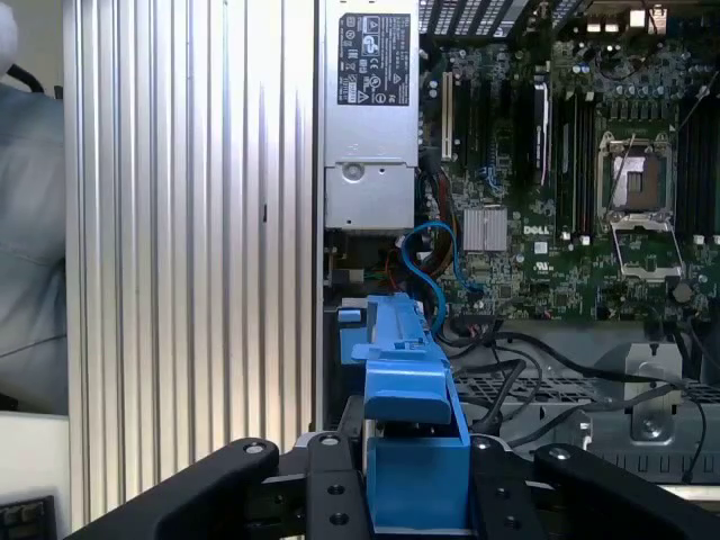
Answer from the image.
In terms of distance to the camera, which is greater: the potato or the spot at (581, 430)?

Can't see any potato.

